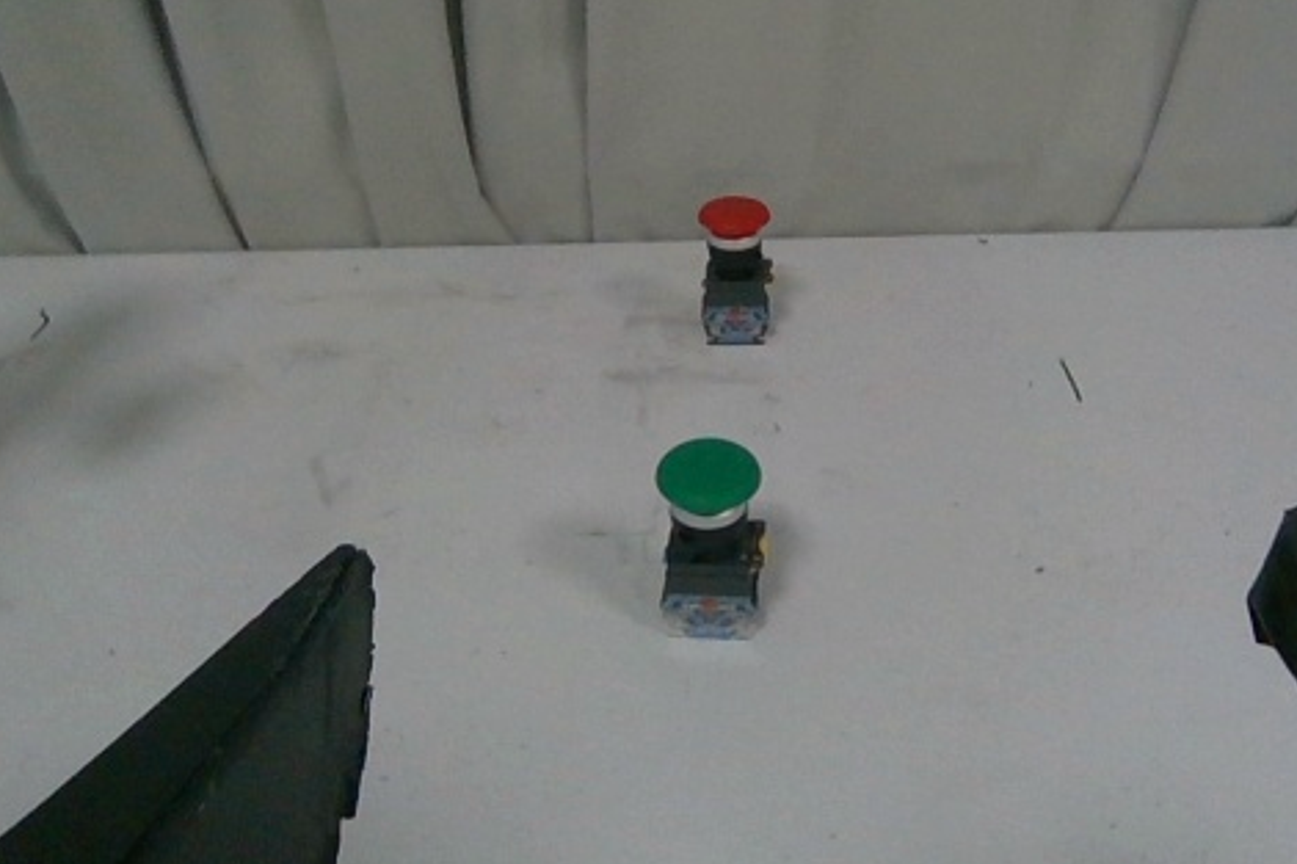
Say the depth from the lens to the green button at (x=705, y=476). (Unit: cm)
About 39.4 centimeters from the camera.
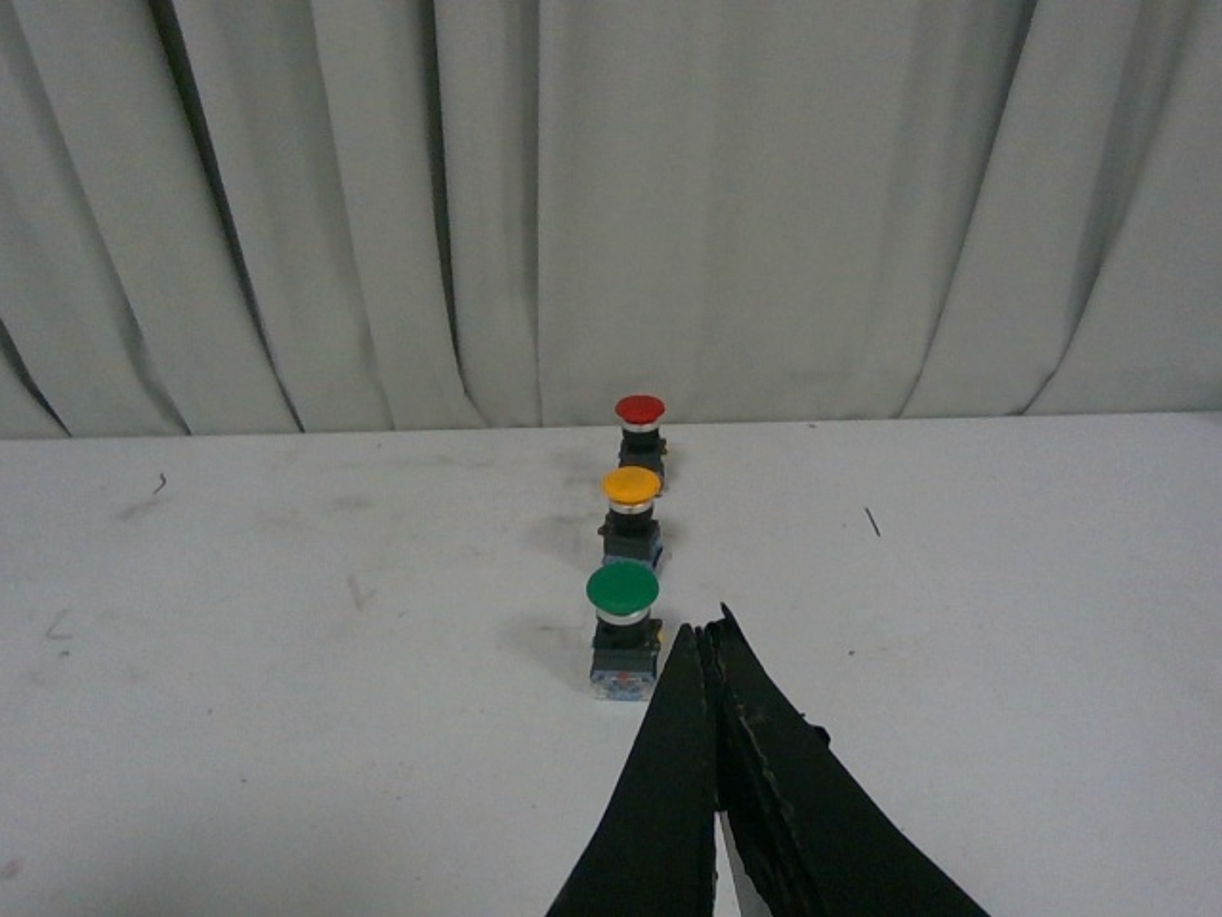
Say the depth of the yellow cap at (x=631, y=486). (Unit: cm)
About 48.0 centimeters from the camera.
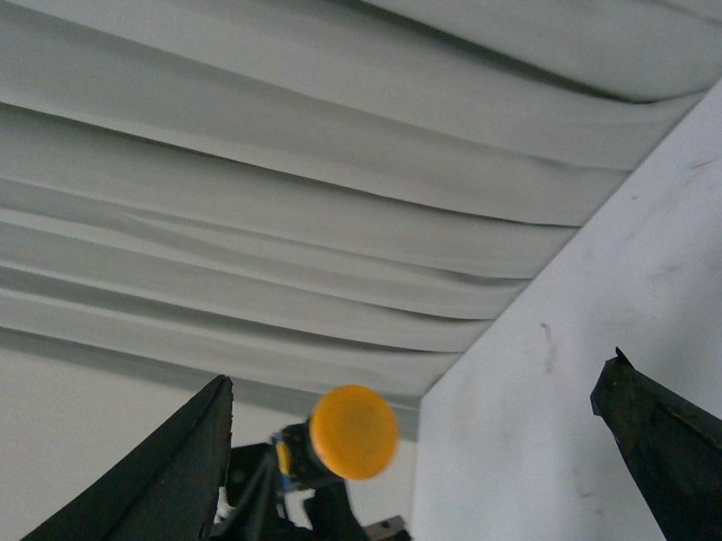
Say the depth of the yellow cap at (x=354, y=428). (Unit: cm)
About 18.4 centimeters from the camera.
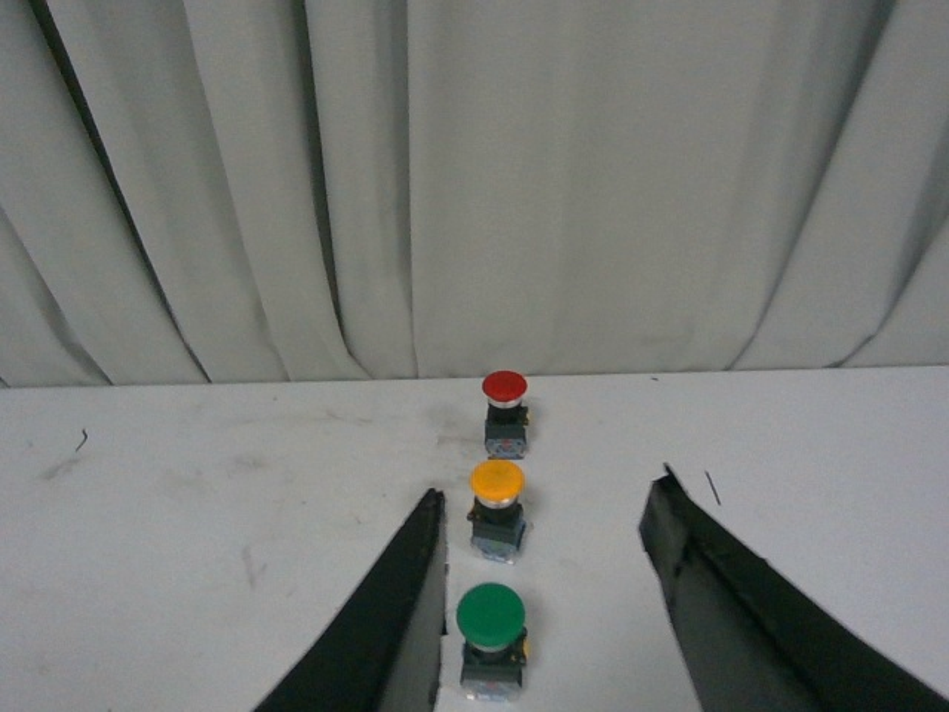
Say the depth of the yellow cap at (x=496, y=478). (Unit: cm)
About 40.6 centimeters from the camera.
